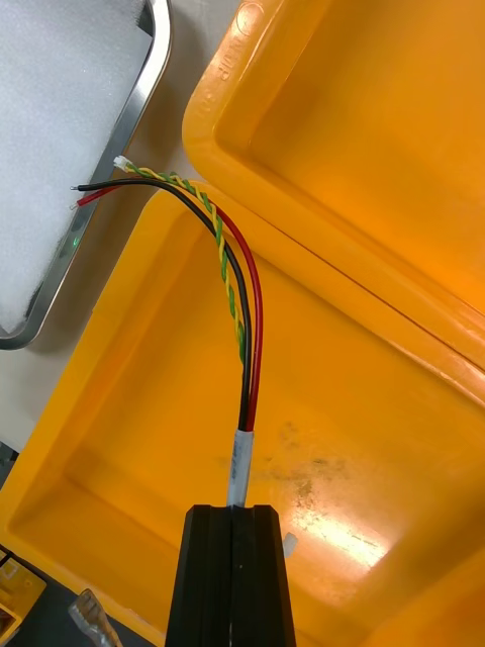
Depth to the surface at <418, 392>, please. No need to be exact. 0.27 m.
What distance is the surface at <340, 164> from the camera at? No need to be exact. 0.23 m.
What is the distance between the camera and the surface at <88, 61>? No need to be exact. 0.24 m.
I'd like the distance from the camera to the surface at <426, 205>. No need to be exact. 0.23 m.
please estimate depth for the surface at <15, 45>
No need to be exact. 0.24 m.
